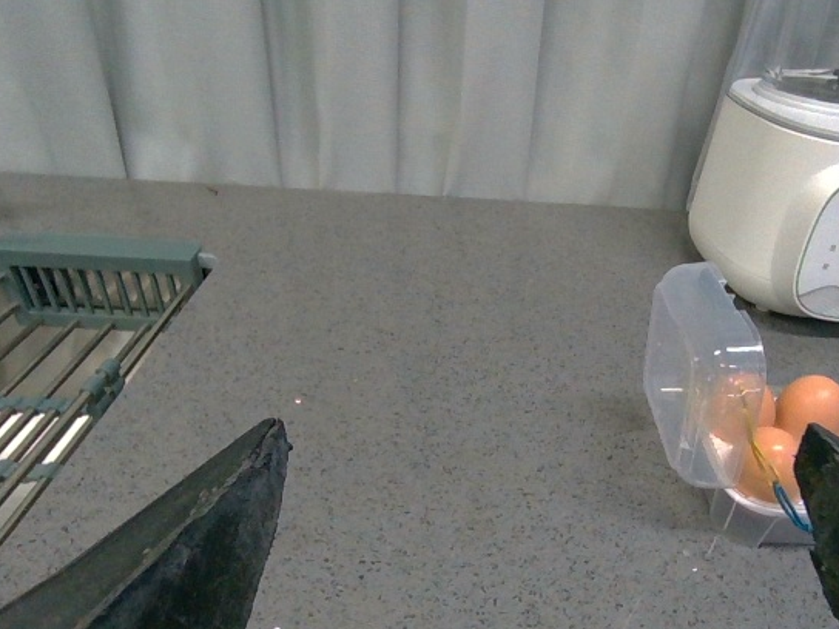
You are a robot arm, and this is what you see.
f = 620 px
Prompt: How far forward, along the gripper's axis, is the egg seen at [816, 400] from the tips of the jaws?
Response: 0.22 m

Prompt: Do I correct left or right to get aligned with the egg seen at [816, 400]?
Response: right

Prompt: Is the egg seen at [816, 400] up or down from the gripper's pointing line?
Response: down

